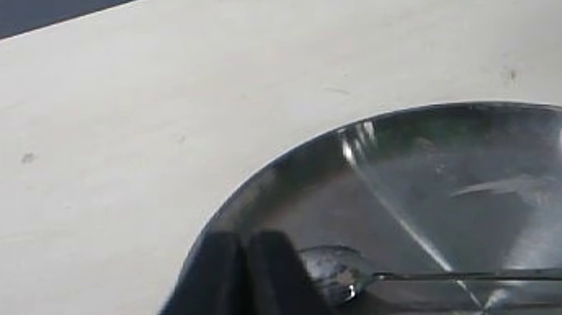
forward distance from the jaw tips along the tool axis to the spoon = 21 cm.
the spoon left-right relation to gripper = Right.
